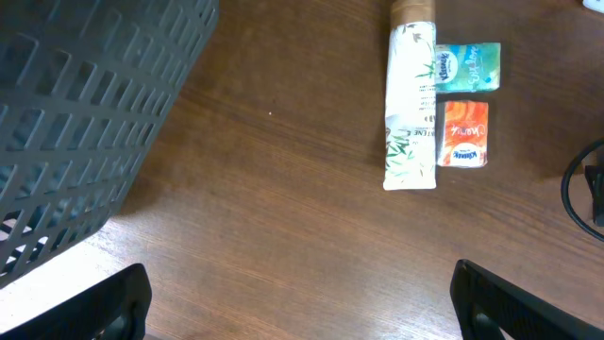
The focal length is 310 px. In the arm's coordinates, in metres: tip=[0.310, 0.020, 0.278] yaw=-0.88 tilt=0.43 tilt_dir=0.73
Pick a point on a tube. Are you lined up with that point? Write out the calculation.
Tube: at (411, 60)
Where the gripper would land: (305, 191)
Error right in the image ≈ 0.112 m
Error up in the image ≈ 0.147 m
Image right, in the arm's axes = (cos(yaw), sin(yaw)) = (cos(-0.88), sin(-0.88)) = (0.637, -0.771)
Image up, in the arm's axes = (-sin(yaw), cos(yaw)) = (0.771, 0.637)
Move = error right × image right + error up × image up = 0.112 × (0.637, -0.771) + 0.147 × (0.771, 0.637) = (0.185, 0.007) m
Target = tip + move = (0.310, 0.020) + (0.185, 0.007) = (0.495, 0.027) m
Length of the move = √(0.185² + 0.007²) = 0.185 m
Lined up (within 0.02 m)? 0.185 ≥ 0.02, so no
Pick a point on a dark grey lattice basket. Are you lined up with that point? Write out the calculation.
Dark grey lattice basket: at (99, 56)
Where the gripper would land: (305, 191)
Error right in the image ≈ -0.136 m
Error up in the image ≈ 0.104 m
Image right, in the arm's axes = (cos(yaw), sin(yaw)) = (cos(-0.88), sin(-0.88)) = (0.637, -0.771)
Image up, in the arm's axes = (-sin(yaw), cos(yaw)) = (0.771, 0.637)
Move = error right × image right + error up × image up = -0.136 × (0.637, -0.771) + 0.104 × (0.771, 0.637) = (-0.006, 0.171) m
Target = tip + move = (0.310, 0.020) + (-0.006, 0.171) = (0.304, 0.191) m
Length of the move = √((-0.006)² + 0.171²) = 0.171 m
Lined up (within 0.02 m)? 0.171 ≥ 0.02, so no
